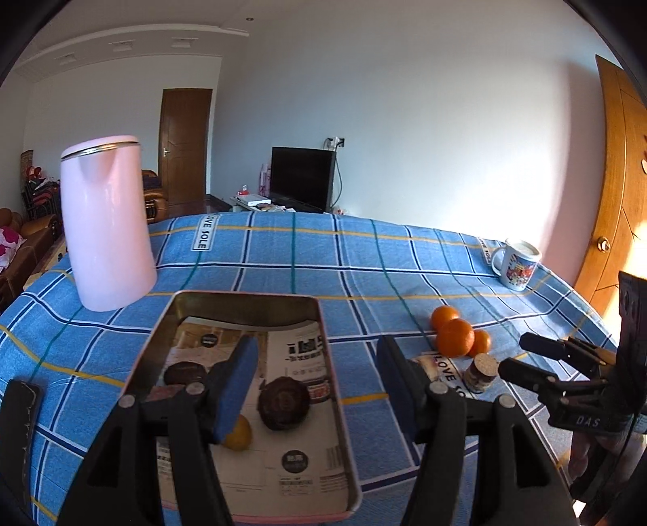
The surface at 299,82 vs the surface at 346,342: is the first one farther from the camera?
yes
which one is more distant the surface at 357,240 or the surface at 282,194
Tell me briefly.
The surface at 282,194, by depth.
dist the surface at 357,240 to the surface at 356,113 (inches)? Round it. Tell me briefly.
It's about 58 in.
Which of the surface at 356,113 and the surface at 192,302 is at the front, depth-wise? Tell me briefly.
The surface at 192,302, it seems.
